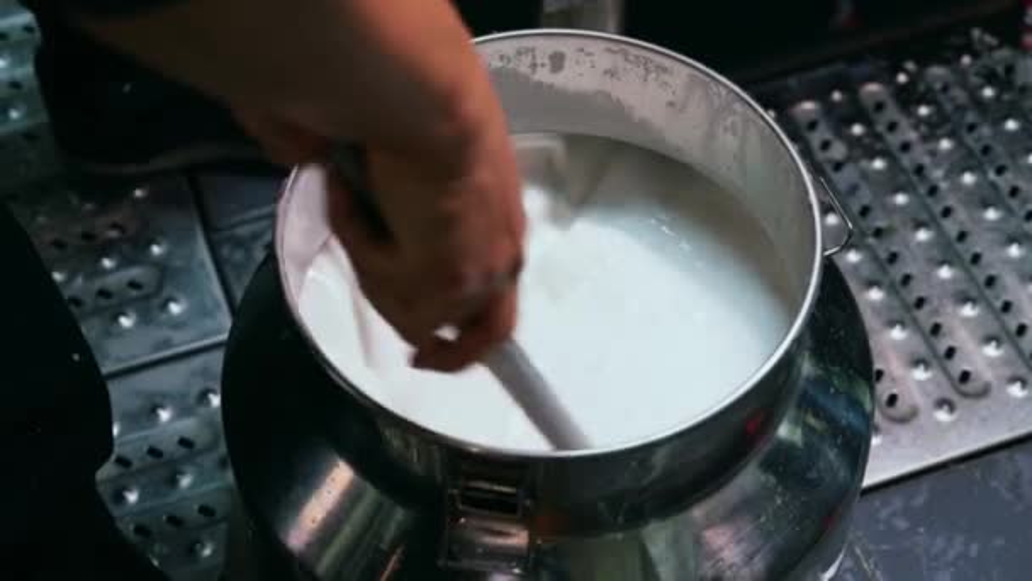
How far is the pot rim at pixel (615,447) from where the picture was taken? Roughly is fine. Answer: Maybe 31 in.
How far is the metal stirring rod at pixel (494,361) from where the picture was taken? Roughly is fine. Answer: Maybe 34 in.
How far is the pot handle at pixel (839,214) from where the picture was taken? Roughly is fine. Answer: Maybe 38 in.
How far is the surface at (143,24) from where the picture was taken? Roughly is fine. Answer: Maybe 25 in.
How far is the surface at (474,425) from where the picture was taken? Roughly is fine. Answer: Maybe 37 in.
